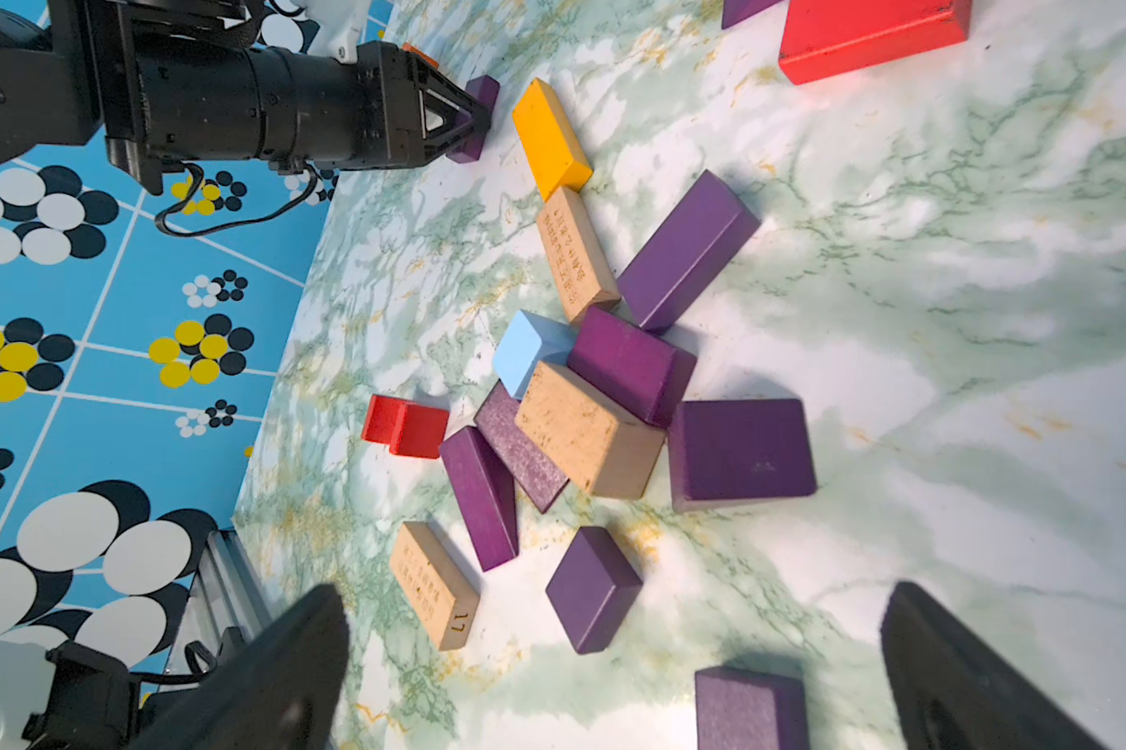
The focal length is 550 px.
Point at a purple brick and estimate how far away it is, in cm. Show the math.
Position in the image: (708, 225)
Edge pixels: (634, 316), (734, 194)
Span in the image = √((734 - 634)² + (316 - 194)²) = 158 px
Real span ≈ 5.9 cm
Depth = focal length × real span / span in the image = 550 × 5.9 / 158 = 20.5 cm
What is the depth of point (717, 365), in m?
0.21
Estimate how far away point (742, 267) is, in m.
0.21
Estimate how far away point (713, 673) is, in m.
0.17
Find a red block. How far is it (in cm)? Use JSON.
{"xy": [885, 11], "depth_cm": 18.3}
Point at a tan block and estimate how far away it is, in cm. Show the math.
Position in the image: (593, 439)
Edge pixels: (525, 396), (648, 477)
Span in the image = √((648 - 525)² + (477 - 396)²) = 147 px
Real span ≈ 6.0 cm
Depth = focal length × real span / span in the image = 550 × 6.0 / 147 = 22.4 cm
